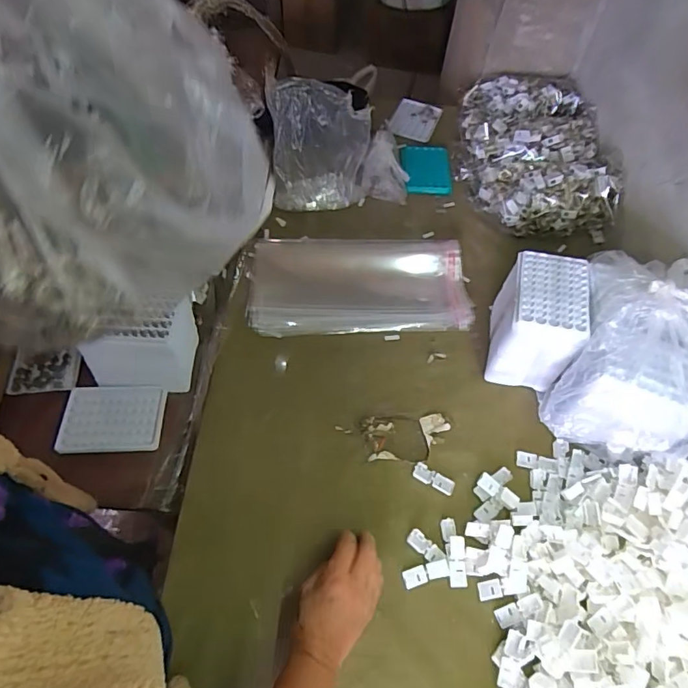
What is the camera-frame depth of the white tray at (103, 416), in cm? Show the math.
Edge pixels: (60, 422), (162, 421)
Physical size parallel to the image plane ≈ 14.3 cm
Size in pixels = √((162 − 60)² + (422 − 421)²) = 102 px
Focal length ≈ 480 px
Depth = focal length × physical size ÷ size in pixels = 480 × 14.3 ÷ 102 = 67.3 cm
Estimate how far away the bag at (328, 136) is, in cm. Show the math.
Edge pixels: (273, 175), (407, 175)
Physical size parallel to the image plane ≈ 23.4 cm
Size in pixels = 407 − 273 = 134 px
Depth = focal length × physical size ÷ size in pixels = 480 × 23.4 ÷ 134 = 83.8 cm
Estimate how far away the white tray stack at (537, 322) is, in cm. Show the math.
Edge pixels: (537, 251), (537, 392)
Physical size parallel to the image plane ≈ 19.6 cm
Size in pixels = 392 − 251 = 141 px
Depth = focal length × physical size ÷ size in pixels = 480 × 19.6 ÷ 141 = 66.7 cm
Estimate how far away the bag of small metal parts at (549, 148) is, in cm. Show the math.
Edge pixels: (532, 74), (532, 235)
Physical size parallel to the image plane ≈ 30.7 cm
Size in pixels = 235 − 74 = 161 px
Depth = focal length × physical size ÷ size in pixels = 480 × 30.7 ÷ 161 = 91.5 cm
